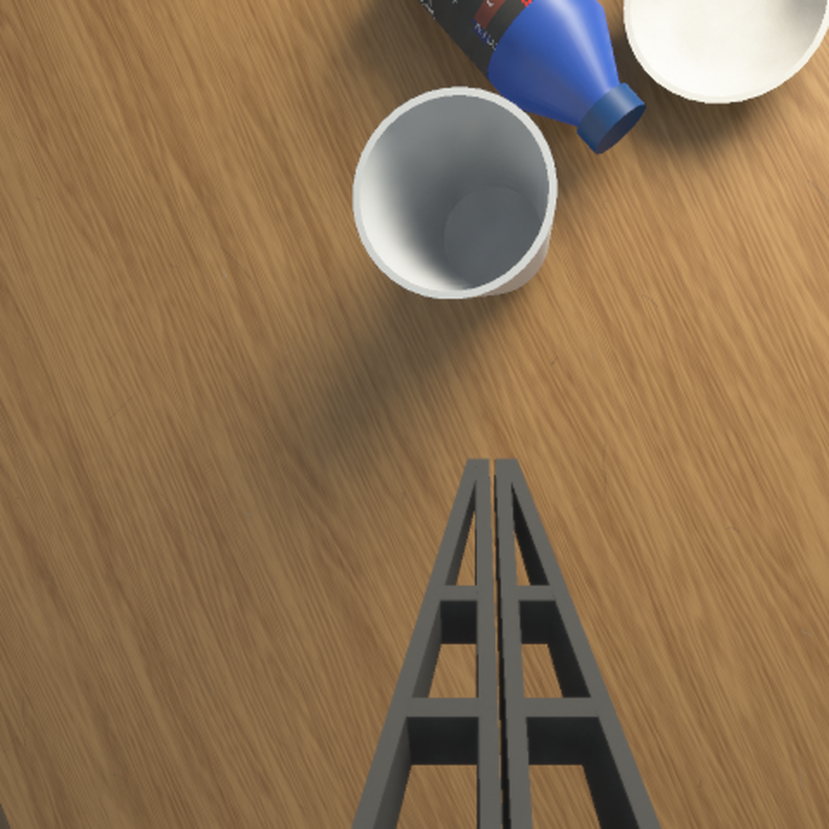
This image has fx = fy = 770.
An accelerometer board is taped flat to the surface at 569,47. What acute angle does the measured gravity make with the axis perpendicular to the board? 29 deg
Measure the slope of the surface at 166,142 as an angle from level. 0 deg
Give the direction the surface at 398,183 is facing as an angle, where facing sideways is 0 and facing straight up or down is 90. 7 deg
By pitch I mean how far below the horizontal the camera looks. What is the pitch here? 74 deg
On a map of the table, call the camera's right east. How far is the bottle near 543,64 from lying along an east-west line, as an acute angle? 49 deg
